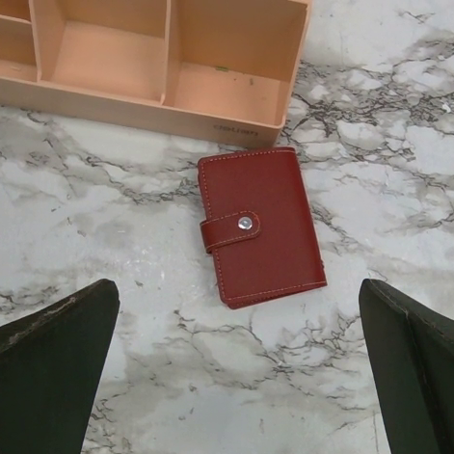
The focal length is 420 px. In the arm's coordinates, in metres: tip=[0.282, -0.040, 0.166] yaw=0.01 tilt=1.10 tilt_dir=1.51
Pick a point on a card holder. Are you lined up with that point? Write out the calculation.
Card holder: pixel (260, 243)
Spot straight below the gripper: (220, 310)
Offset right in the picture: about 0.026 m
Offset up in the picture: about 0.046 m
Picture right, in the arm's axes = (cos(yaw), sin(yaw)) = (cos(0.01), sin(0.01)) = (1.000, 0.010)
Picture up, in the arm's axes = (-sin(yaw), cos(yaw)) = (-0.010, 1.000)
Move = offset right * picture right + offset up * picture up = 0.026 * (1.000, 0.010) + 0.046 * (-0.010, 1.000) = (0.026, 0.046) m
Target = tip + move = (0.282, -0.040) + (0.026, 0.046) = (0.308, 0.006) m
Distance to move = sqrt(0.026^2 + 0.046^2) = 0.053 m
Lined up (within 0.02 m)? 0.053 >= 0.02, so no
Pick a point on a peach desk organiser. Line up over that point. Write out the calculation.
Peach desk organiser: pixel (173, 66)
Spot straight below the gripper: (220, 310)
Offset right in the picture: about -0.037 m
Offset up in the picture: about 0.164 m
Picture right, in the arm's axes = (cos(yaw), sin(yaw)) = (cos(0.01), sin(0.01)) = (1.000, 0.010)
Picture up, in the arm's axes = (-sin(yaw), cos(yaw)) = (-0.010, 1.000)
Move = offset right * picture right + offset up * picture up = -0.037 * (1.000, 0.010) + 0.164 * (-0.010, 1.000) = (-0.039, 0.164) m
Target = tip + move = (0.282, -0.040) + (-0.039, 0.164) = (0.243, 0.124) m
Distance to move = sqrt((-0.039)^2 + 0.164^2) = 0.169 m
Lined up to begin with (within 0.02 m)? 0.169 >= 0.02, so no
